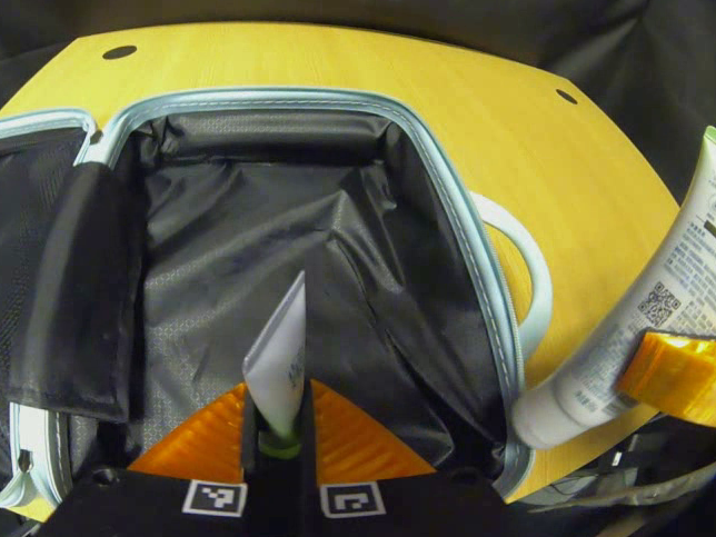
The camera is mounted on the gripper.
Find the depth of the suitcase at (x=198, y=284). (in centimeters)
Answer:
21.2 centimeters
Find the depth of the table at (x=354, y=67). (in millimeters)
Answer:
433 millimeters
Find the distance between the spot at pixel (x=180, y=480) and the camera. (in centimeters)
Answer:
6.3 centimeters
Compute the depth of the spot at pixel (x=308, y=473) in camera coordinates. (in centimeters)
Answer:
7.7 centimeters
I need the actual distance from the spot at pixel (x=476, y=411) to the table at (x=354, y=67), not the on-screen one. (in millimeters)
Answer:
489 millimeters
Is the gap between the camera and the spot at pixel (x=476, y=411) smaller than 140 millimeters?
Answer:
no
